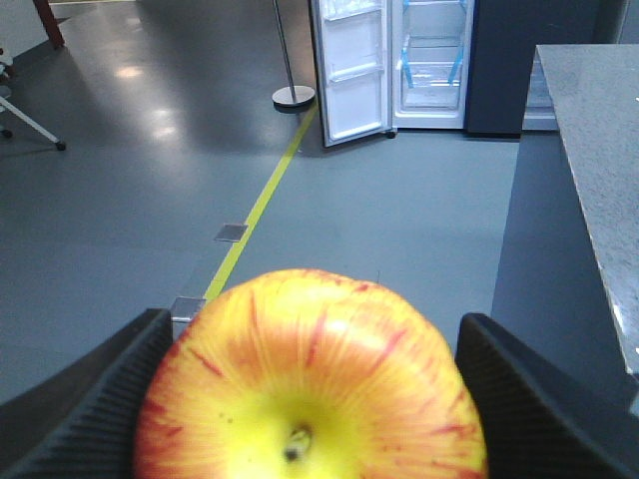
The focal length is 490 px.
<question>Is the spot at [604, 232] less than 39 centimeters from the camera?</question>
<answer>No</answer>
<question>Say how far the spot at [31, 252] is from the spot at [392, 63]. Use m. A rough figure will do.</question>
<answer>Straight line: 1.86 meters.</answer>
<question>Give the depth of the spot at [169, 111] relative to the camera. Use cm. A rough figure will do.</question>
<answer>Its depth is about 320 centimeters.</answer>
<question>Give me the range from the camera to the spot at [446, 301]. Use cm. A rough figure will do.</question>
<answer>Maybe 169 centimeters.</answer>
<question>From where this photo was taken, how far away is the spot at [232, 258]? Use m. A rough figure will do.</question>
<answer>It's 1.98 meters away.</answer>
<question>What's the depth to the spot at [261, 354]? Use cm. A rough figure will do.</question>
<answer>About 9 centimeters.</answer>
